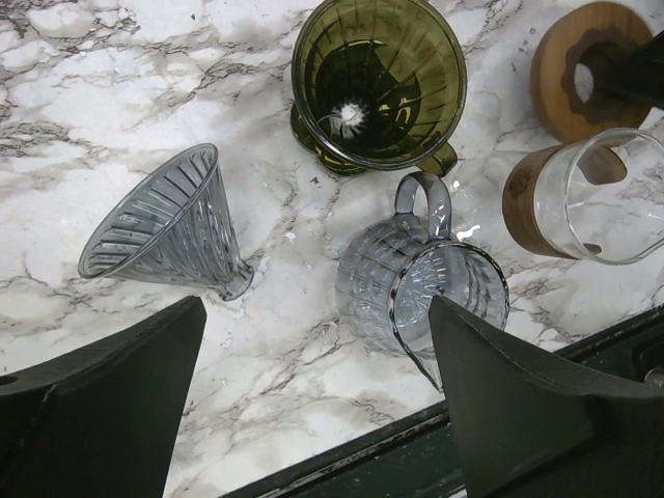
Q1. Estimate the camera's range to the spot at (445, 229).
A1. approximately 24.4 centimeters

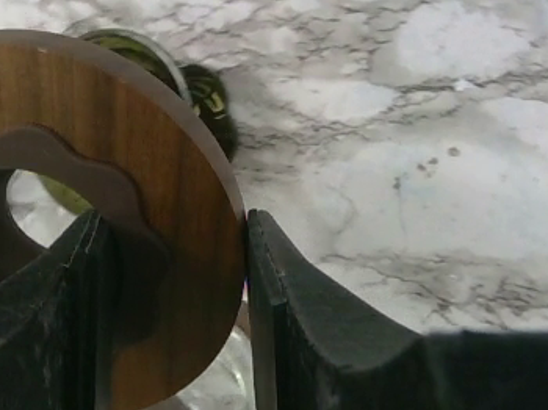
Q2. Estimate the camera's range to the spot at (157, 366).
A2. approximately 14.9 centimeters

